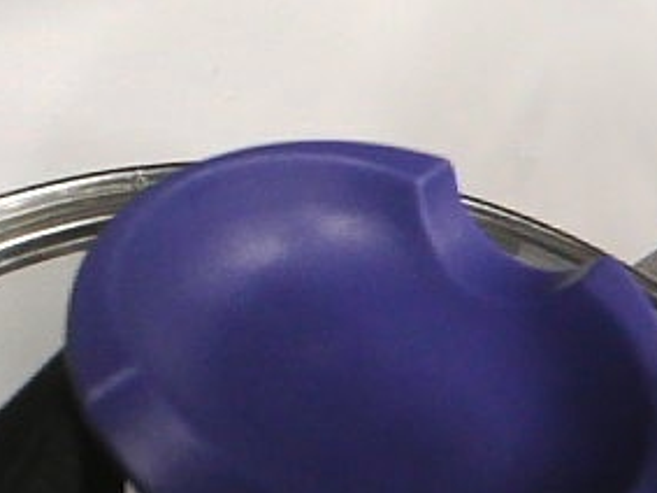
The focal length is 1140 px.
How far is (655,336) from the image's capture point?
11.3 centimetres

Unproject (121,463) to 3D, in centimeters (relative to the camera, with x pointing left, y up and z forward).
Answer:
(1.7, -1.8, 9.9)

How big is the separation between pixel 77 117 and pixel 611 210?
0.315 m

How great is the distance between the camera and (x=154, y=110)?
0.344 metres

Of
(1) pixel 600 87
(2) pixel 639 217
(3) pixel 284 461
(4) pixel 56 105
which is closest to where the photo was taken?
(3) pixel 284 461

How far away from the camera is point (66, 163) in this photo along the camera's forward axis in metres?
0.330

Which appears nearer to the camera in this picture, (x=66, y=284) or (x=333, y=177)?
(x=333, y=177)

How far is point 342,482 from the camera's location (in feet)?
0.359

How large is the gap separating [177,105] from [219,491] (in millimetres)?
261

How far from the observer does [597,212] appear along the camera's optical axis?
1.805 ft

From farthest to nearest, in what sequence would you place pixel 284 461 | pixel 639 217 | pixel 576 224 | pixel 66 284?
pixel 639 217 > pixel 576 224 > pixel 66 284 > pixel 284 461

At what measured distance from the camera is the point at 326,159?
5.11 inches

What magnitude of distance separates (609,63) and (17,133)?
0.944ft

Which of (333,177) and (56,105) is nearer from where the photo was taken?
(333,177)

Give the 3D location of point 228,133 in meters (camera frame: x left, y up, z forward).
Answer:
(0.032, 0.036, 0.368)

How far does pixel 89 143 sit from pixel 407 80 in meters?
0.133

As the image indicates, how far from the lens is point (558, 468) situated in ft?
0.356

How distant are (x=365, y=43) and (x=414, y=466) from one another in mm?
298

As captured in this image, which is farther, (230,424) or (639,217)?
(639,217)

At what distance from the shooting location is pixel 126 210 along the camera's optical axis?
0.398 ft

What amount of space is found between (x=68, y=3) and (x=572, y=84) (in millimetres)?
254

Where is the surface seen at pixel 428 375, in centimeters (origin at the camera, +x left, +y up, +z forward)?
(-1.0, -1.3, 11.8)

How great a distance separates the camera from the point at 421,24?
40.9cm
